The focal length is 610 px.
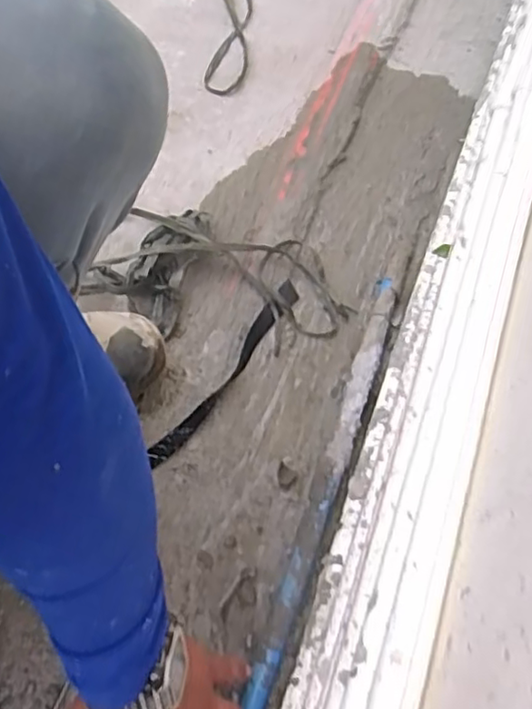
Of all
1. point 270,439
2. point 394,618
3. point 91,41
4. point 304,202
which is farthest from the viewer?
point 304,202

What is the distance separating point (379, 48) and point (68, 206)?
0.803m

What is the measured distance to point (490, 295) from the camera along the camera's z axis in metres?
0.523

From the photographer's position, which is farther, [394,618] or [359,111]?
[359,111]

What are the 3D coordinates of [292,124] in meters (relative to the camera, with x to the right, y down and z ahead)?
(0.038, -0.341, 0.879)

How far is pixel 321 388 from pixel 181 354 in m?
0.166

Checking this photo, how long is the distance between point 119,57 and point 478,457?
34.5 centimetres

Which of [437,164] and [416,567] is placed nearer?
[416,567]

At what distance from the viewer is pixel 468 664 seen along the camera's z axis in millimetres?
382

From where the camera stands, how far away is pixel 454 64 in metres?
0.964

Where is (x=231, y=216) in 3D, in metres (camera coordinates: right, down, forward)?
(-0.050, -0.191, 0.819)

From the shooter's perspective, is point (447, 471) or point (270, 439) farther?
point (270, 439)

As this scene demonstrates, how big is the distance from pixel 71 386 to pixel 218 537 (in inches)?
17.47

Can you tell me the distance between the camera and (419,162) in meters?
0.885

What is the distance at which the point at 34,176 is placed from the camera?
0.932 ft

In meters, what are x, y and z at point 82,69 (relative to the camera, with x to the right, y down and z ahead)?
(-0.085, -0.132, 0.256)

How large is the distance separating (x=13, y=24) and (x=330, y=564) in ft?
1.743

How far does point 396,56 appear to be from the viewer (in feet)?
3.138

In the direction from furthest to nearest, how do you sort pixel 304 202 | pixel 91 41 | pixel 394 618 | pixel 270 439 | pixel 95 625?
pixel 304 202
pixel 270 439
pixel 394 618
pixel 95 625
pixel 91 41

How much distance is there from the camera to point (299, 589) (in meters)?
0.626

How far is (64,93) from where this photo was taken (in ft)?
0.839

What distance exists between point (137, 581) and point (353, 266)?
52.4cm

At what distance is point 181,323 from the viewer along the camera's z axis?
74.7cm
